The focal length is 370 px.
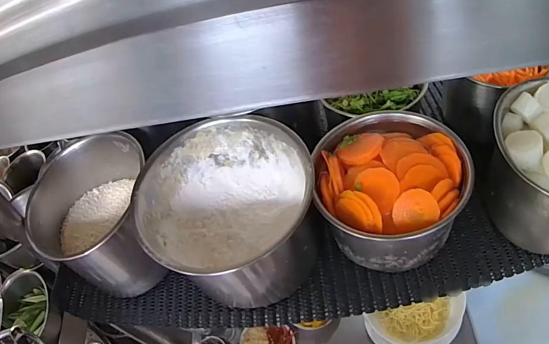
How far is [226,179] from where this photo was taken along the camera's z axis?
1.276 feet

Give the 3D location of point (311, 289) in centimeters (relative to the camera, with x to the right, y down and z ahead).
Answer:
(3.0, 11.2, 33.8)

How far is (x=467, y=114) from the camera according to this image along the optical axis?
0.375 m

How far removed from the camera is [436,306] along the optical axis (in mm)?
614

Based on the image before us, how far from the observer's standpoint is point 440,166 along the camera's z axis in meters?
0.287

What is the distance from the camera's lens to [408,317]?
2.054 ft

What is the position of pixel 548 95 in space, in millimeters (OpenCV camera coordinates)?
(253, -63, 270)

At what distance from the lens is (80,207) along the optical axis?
1.292 ft

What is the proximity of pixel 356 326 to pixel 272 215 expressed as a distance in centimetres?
43.8

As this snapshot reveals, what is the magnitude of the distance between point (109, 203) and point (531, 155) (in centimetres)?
42.0

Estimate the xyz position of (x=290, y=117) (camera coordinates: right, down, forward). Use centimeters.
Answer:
(1.7, -5.7, 38.0)

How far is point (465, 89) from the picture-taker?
0.366 metres

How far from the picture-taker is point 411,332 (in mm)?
624

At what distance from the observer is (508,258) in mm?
297

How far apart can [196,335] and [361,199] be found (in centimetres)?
62.3
